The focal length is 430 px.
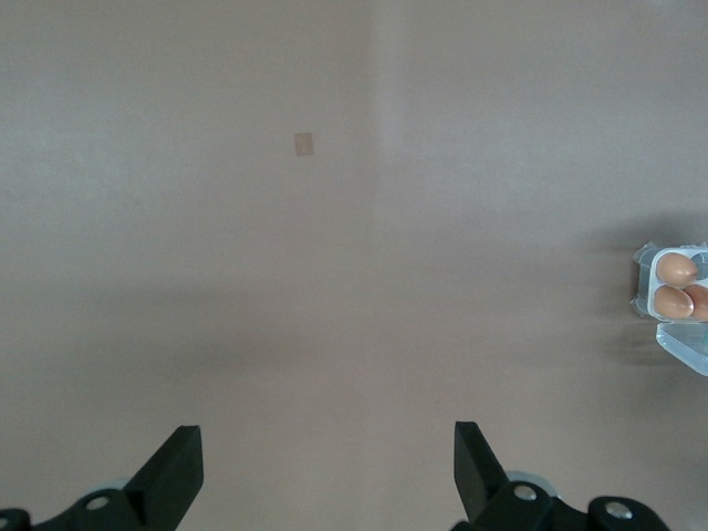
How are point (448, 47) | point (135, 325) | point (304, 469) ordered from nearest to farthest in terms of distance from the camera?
point (448, 47), point (135, 325), point (304, 469)

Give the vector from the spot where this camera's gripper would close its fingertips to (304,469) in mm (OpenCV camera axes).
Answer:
(-68, 233, 467)

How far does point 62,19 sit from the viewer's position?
1.755 feet

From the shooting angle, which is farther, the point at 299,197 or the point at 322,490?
the point at 322,490

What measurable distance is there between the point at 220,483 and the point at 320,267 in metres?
0.36

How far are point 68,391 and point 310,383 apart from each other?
343 mm

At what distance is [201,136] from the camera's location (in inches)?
22.07

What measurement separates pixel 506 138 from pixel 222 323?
1.517 ft

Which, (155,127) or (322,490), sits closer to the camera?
(155,127)

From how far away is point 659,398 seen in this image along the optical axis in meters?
0.64

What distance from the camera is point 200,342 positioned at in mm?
599

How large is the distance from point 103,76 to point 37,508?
61.9 centimetres

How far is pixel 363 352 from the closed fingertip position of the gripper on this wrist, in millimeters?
449

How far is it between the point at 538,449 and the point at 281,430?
0.38 meters

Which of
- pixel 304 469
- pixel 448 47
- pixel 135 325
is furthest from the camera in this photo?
pixel 304 469

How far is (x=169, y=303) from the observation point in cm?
59.0

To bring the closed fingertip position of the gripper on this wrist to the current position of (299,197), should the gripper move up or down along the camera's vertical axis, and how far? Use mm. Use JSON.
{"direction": "up", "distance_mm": 160}

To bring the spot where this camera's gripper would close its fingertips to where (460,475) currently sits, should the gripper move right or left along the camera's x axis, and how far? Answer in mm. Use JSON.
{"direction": "right", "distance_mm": 44}

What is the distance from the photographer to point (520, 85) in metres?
0.57

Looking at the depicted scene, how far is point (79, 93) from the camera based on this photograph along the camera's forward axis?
0.55 metres

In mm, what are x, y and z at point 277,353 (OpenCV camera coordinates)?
(-114, 117, 605)

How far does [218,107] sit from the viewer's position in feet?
1.82

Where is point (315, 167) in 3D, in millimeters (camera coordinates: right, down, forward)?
(-56, -137, 571)

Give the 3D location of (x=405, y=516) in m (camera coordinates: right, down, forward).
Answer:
(0.073, 0.374, 0.648)

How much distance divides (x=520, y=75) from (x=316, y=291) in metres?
0.40

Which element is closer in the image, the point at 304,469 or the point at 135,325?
the point at 135,325

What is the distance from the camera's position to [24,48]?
0.54m
